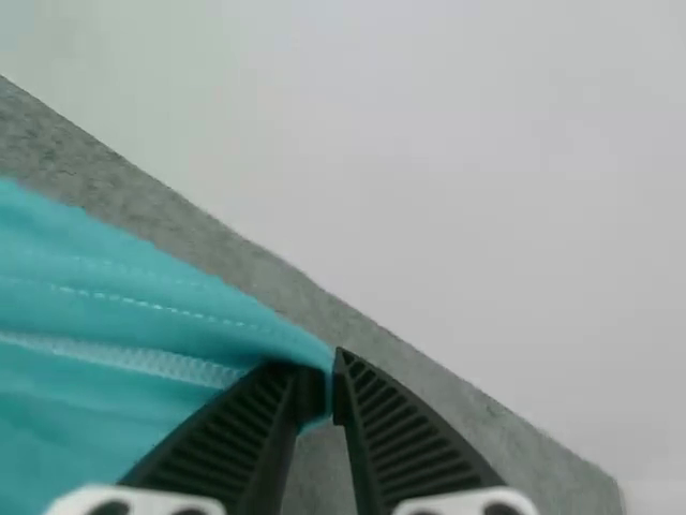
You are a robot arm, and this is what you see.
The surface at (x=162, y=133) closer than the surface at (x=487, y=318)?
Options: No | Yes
Yes
